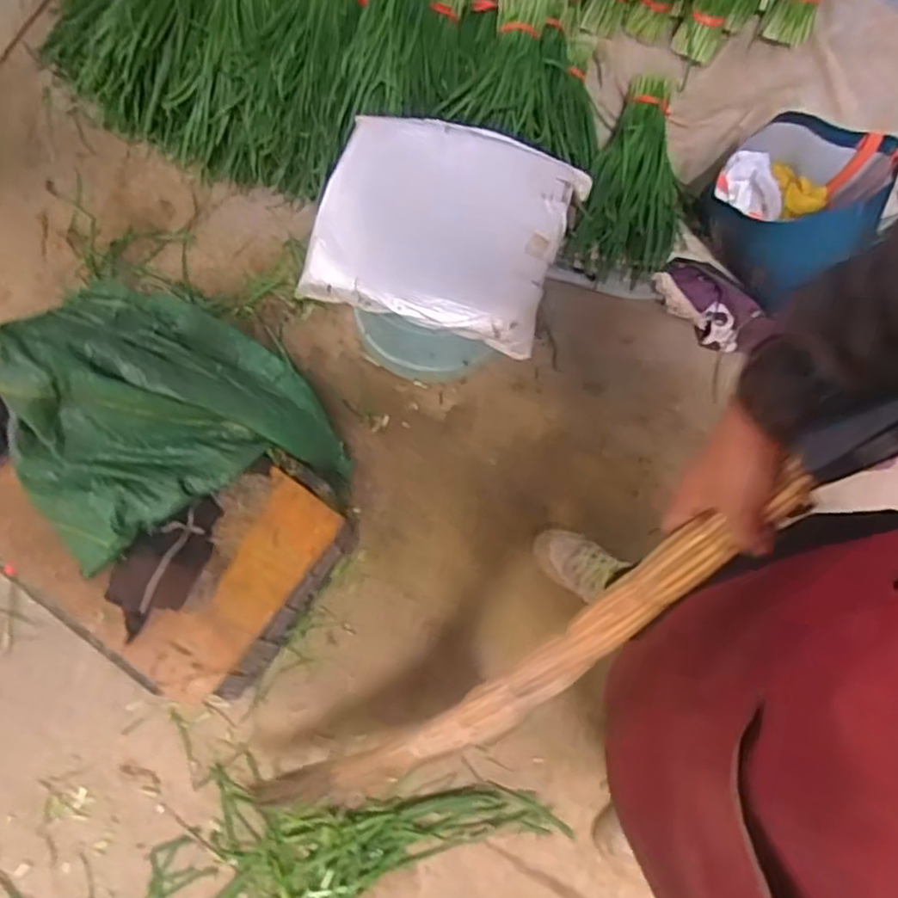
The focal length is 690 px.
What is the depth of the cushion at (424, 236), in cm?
106.8
